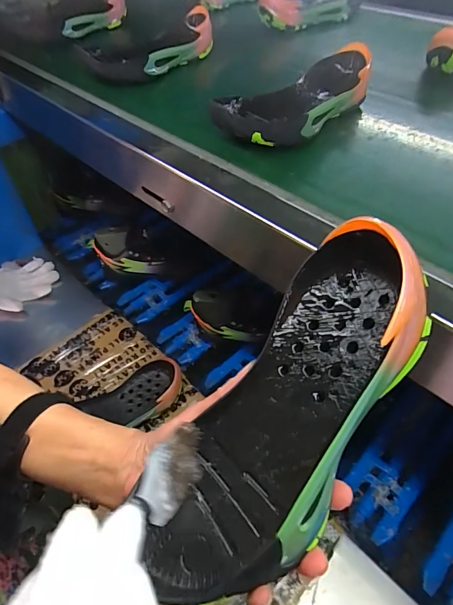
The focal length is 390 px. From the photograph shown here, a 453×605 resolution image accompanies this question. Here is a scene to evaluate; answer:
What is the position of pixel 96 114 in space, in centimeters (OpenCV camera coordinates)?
(-17.1, -24.7, 51.4)

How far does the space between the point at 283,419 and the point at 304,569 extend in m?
0.075

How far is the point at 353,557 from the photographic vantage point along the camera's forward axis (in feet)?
1.669

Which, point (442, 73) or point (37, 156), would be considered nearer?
point (442, 73)

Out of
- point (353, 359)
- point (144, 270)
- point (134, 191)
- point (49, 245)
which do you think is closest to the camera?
point (353, 359)

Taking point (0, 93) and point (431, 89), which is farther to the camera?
point (0, 93)

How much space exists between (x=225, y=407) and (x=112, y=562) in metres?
0.106

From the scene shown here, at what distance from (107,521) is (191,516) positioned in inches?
2.47

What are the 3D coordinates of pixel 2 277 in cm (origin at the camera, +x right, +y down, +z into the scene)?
(-47.5, -5.3, 83.0)

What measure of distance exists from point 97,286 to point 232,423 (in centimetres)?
70.0

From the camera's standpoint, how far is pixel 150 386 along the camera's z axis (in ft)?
2.141

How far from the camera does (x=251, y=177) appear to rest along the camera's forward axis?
0.411m

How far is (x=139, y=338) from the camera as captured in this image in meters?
0.735

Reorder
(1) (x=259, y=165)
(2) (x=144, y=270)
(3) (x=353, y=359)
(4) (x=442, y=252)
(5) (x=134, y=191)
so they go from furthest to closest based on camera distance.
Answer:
(2) (x=144, y=270) > (5) (x=134, y=191) > (1) (x=259, y=165) > (4) (x=442, y=252) > (3) (x=353, y=359)

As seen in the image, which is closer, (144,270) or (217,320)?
(217,320)

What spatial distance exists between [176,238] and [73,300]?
0.991 ft

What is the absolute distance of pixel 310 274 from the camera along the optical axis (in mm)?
250

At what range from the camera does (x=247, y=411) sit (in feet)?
0.829

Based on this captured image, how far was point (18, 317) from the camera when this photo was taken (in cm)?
79.3

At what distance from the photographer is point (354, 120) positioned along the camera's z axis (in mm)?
495

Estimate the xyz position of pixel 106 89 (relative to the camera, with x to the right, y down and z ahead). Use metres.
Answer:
(-0.178, -0.314, 0.578)

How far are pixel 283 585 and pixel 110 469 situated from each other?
0.342 metres

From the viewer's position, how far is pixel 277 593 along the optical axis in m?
0.482
